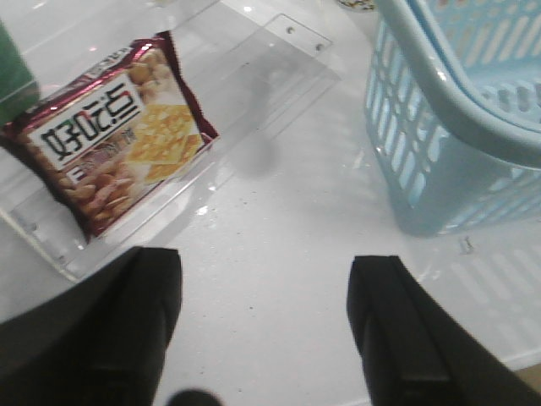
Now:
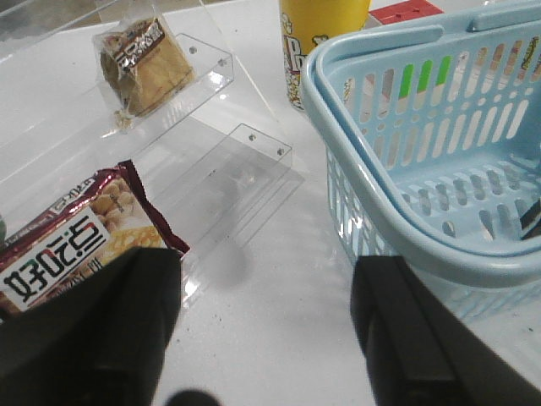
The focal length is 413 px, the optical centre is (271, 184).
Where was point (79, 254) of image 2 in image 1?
[114, 121]
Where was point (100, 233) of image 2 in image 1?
[135, 103]
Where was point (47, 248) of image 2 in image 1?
[84, 110]
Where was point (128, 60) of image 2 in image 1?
out of view
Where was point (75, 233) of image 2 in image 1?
[111, 99]
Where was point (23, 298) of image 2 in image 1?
[59, 156]
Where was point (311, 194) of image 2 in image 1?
[345, 93]
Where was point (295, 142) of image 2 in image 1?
[336, 38]
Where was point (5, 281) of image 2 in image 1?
[42, 137]
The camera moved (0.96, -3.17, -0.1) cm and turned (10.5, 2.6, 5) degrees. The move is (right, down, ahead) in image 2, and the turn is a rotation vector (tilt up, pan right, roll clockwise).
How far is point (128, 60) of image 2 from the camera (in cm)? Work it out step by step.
In image 1: out of view, so can't triangulate
Depth ≈ 36.6 cm
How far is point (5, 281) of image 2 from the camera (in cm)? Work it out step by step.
In image 1: (42, 137)
Lens distortion: small
Without the rotation = (42, 137) rotated by (-10.5, -2.6, -5) degrees = (17, 234)
Shift in y = 234 - 281 = -47 px
Pixels from centre = 234 - 184 = 50 px
Depth = (focal length × move down - pixels from centre × move ahead) / shift = (413 × (-3.17) - 50 × (-0.1)) / (-47) = (-1309.21 - (-5)) / (-47) = -1304.21 / (-47) = 27.7 cm
